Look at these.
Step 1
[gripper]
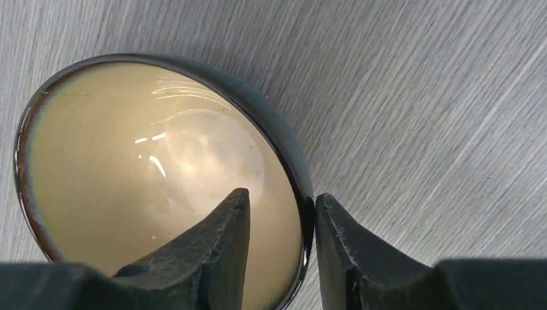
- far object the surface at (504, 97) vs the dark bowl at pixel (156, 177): dark bowl at pixel (156, 177)
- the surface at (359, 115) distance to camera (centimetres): 18.4
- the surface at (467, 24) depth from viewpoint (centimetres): 16.0
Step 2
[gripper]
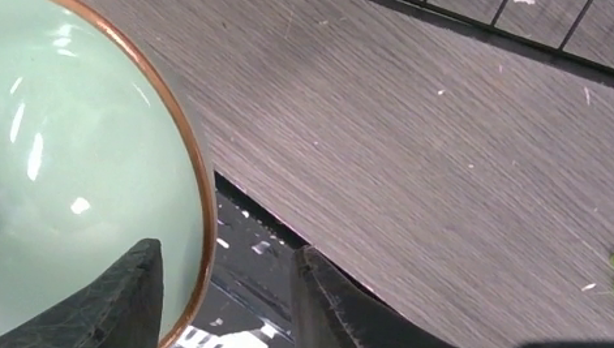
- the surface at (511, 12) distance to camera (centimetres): 31.5
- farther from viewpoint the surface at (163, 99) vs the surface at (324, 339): surface at (163, 99)
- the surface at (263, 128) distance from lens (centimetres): 35.4
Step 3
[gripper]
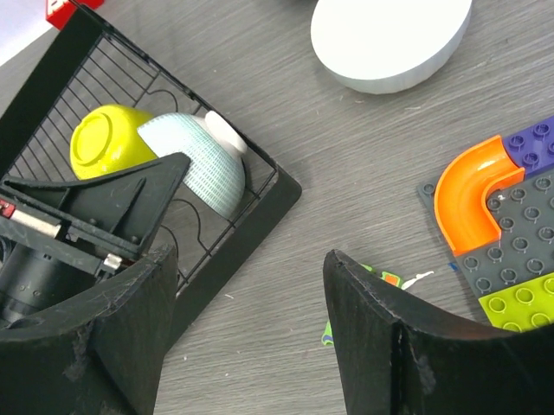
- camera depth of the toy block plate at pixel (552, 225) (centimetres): 24.6
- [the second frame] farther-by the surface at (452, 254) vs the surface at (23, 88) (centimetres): 20.9
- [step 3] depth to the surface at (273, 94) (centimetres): 39.2
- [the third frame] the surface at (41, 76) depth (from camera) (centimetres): 49.4
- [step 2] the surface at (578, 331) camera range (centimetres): 38.9
